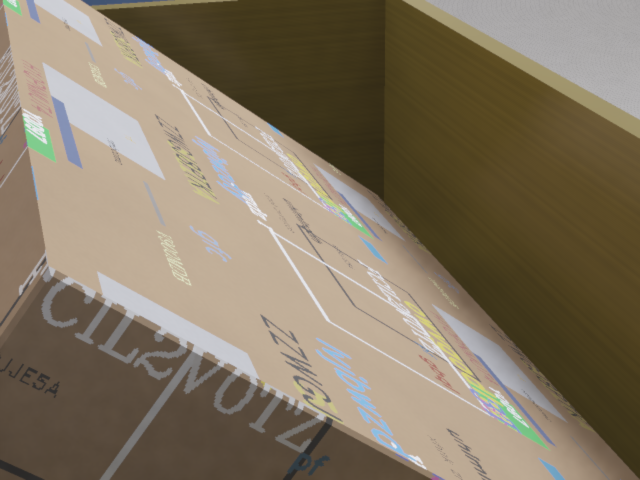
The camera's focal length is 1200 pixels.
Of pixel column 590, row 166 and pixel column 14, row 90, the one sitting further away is pixel column 590, row 166.
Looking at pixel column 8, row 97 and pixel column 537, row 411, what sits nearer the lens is pixel column 8, row 97.
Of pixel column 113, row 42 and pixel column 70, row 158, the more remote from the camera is pixel column 113, row 42.
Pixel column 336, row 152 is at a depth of 22.4 inches.
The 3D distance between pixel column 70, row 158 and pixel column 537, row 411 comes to 5.7 inches.
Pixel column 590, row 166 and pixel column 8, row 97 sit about 7.5 inches from each other.
